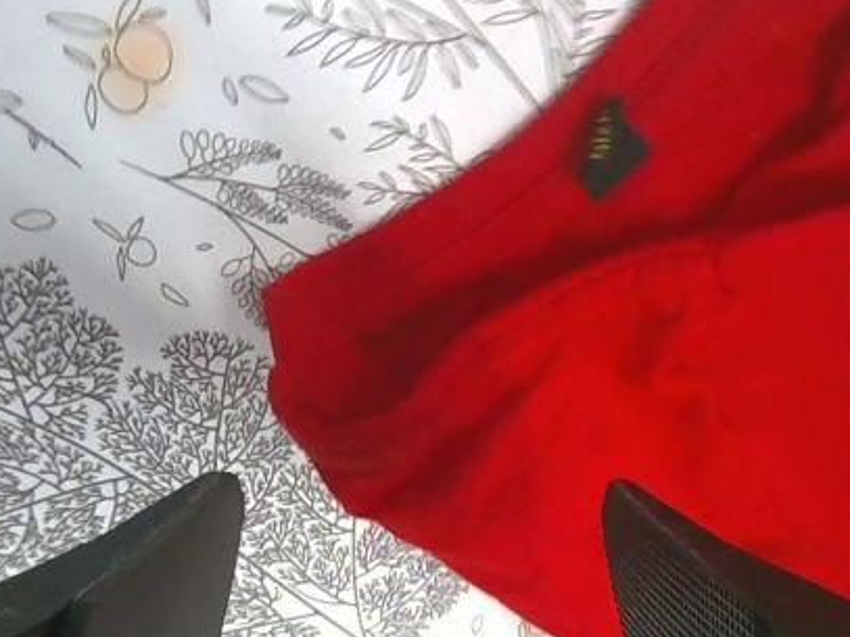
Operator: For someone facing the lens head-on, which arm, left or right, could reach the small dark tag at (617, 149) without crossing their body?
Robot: Left
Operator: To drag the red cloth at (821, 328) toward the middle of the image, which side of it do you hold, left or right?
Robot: Left
